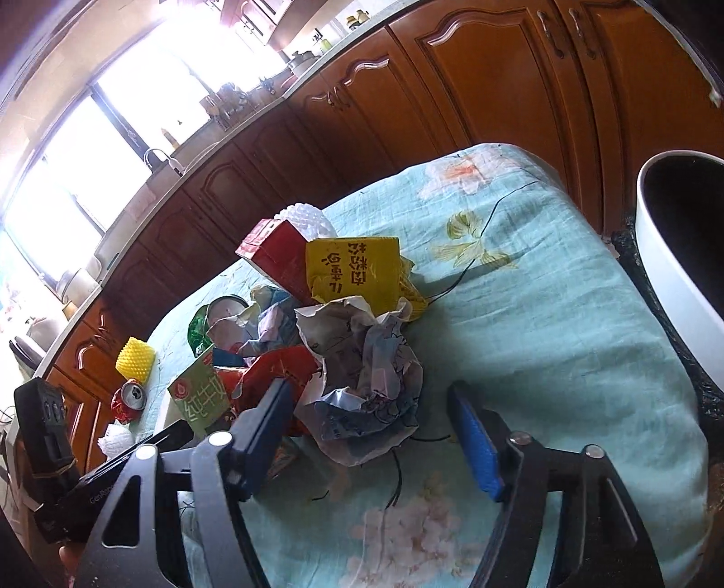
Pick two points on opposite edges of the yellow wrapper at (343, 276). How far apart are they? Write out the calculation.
True span ≈ 5.0 cm
Edges: (306, 278), (401, 275)
Span in pixels = √((401 - 306)² + (278 - 275)²) = 95 px
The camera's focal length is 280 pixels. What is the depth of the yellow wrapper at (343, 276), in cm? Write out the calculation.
Distance from the camera = focal length × true span / span in pixels = 280 × 5.0 / 95 = 14.7 cm
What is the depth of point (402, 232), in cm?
22.0
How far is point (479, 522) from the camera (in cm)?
7.7
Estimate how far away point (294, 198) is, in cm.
140.3
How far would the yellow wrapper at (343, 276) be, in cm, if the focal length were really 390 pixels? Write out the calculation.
Distance from the camera = focal length × true span / span in pixels = 390 × 5.0 / 95 = 20.5 cm
